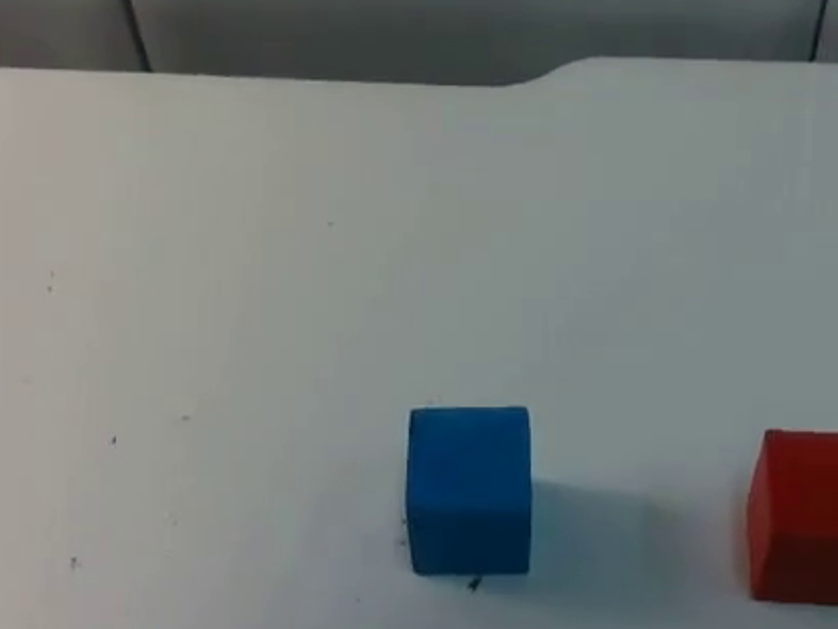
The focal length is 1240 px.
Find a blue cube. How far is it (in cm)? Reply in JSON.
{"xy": [468, 489], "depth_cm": 47.4}
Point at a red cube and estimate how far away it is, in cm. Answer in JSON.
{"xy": [824, 516], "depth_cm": 46.5}
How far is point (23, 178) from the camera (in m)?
0.662
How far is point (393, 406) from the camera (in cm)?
56.5
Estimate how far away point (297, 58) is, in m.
0.766
